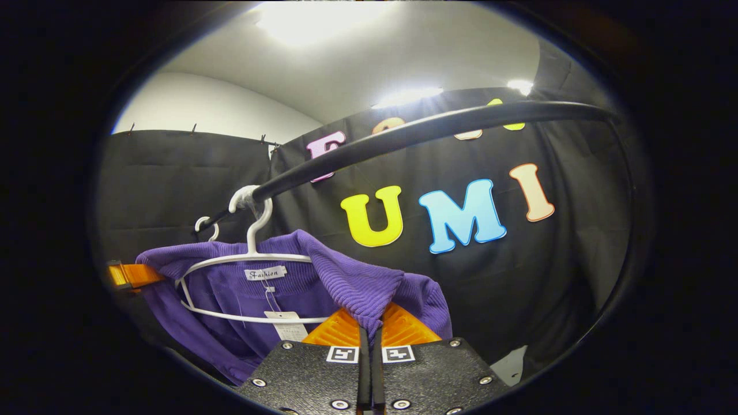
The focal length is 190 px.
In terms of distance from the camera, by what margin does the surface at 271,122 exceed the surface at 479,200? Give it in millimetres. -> about 792 mm
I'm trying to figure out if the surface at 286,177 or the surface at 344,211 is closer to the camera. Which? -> the surface at 286,177
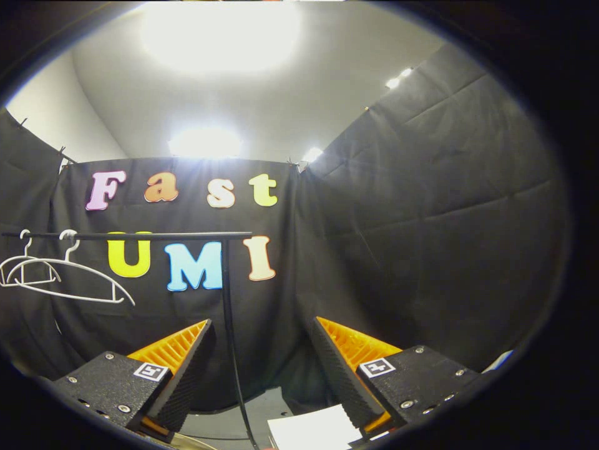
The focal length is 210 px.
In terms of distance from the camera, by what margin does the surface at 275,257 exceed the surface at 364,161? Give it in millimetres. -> about 432 mm
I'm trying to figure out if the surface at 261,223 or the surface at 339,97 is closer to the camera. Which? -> the surface at 261,223
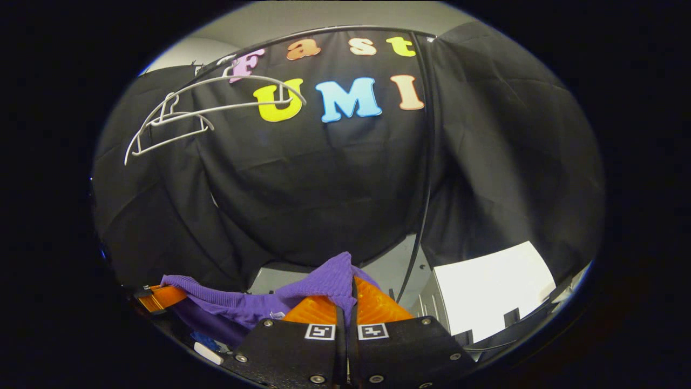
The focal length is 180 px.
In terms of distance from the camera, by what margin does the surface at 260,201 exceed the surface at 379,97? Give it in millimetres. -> about 181 mm
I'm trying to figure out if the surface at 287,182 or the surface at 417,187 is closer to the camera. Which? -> the surface at 287,182
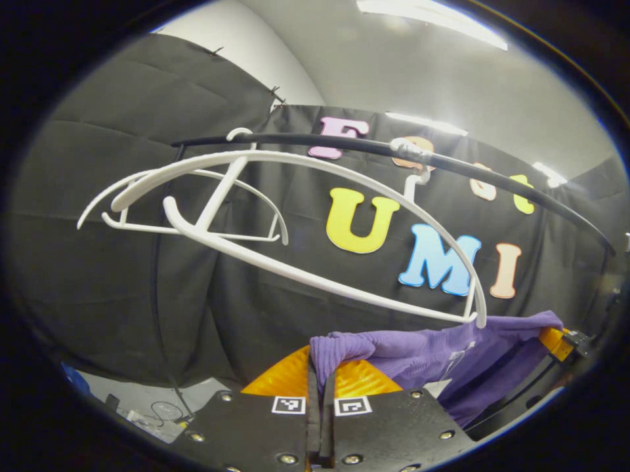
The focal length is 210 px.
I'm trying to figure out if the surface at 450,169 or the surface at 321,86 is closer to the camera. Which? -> the surface at 450,169
